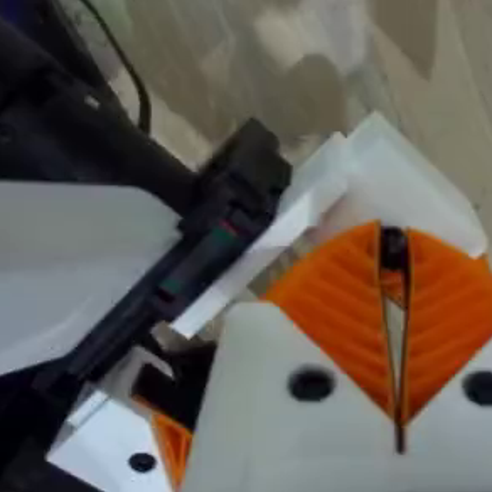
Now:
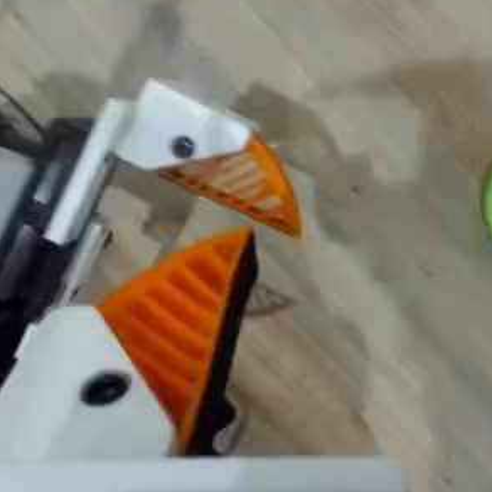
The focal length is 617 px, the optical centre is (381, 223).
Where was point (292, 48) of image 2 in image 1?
[464, 17]
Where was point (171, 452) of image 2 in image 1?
on the gripper
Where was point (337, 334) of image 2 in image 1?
hidden
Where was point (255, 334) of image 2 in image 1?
hidden
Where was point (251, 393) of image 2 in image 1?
hidden
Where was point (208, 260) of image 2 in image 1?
on the gripper
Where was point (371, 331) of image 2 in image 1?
hidden
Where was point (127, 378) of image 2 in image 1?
on the gripper
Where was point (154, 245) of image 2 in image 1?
hidden
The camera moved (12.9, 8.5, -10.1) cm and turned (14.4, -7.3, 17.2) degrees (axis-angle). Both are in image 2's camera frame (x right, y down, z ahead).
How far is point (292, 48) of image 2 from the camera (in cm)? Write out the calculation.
Same point in image 1: (464, 17)
Lens distortion: small
Corrected for the turn = (464, 17) rotated by (-14.4, 7.3, -17.2) degrees = (498, 149)
Disparity in x = 498 − 292 = 206 px
Pixels from centre = 498 − 381 = 117 px
Depth = (focal length × move right − pixels from centre × move ahead) / disparity = (617 × 12.9 − 117 × (-10.1)) / 206 = (7959.3 − (-1181.7)) / 206 = 9141 / 206 = 44.4 cm
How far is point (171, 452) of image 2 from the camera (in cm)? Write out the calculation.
Same point in image 1: it moves with the camera, so can't triangulate
Estimated depth ≈ 10.5 cm
